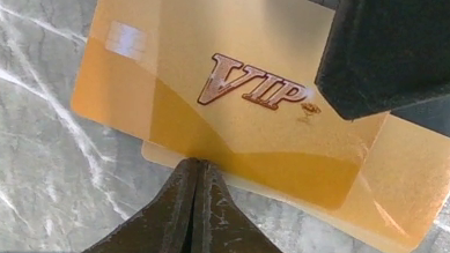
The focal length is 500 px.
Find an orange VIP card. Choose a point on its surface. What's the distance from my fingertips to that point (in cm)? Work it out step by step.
Where the fingertips would meet: at (201, 172), depth ≈ 14.9 cm
Orange VIP card: at (204, 47), depth ≈ 13.8 cm
Ahead = object depth - fingertip depth = 13.8 - 14.9 = -1.1 cm
Right of the fingertips ≈ 0.1 cm
Down from the fingertips ≈ -3.6 cm
Distance = √(ahead² + right² + down²) = √((-1.1)² + 0.1² + (-3.6)²) = 3.8 cm
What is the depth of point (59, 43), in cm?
14.7
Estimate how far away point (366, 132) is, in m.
0.140
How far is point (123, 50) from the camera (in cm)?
14.1
